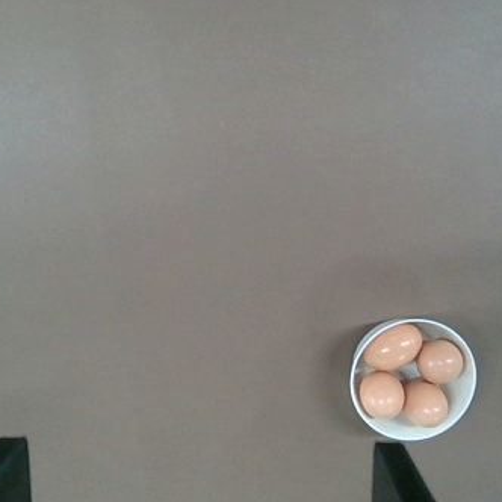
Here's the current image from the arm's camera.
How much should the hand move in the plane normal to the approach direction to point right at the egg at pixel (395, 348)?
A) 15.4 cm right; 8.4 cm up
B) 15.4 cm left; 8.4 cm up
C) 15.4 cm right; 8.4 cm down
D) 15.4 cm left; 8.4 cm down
C
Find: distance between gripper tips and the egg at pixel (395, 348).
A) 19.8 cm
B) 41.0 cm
B
